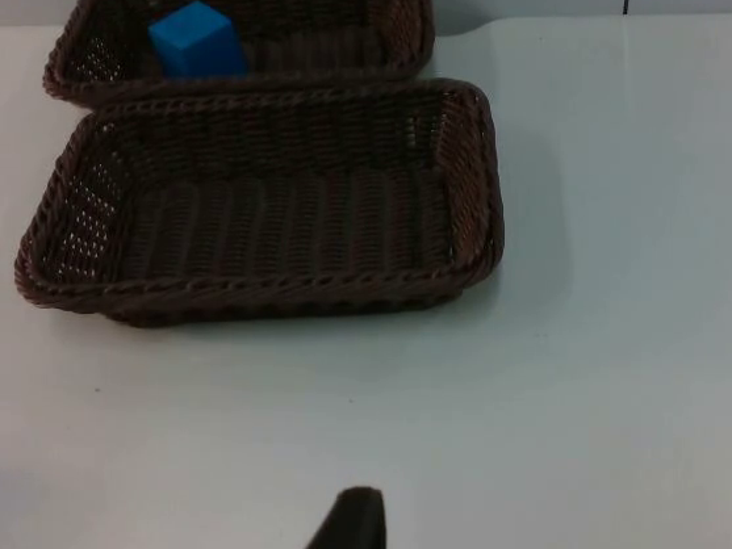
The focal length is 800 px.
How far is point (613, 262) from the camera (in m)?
0.524
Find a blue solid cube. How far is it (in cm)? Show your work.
Pixel: (197, 41)
Endpoints: (161, 61), (234, 31)
Span in pixels = √((234 - 161)² + (61 - 31)²) = 79 px
True span ≈ 6.3 cm
Depth = focal length · true span / span in pixels = 800 · 6.3 / 79 = 63.8 cm
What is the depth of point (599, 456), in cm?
43.2
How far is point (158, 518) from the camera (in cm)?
43.3
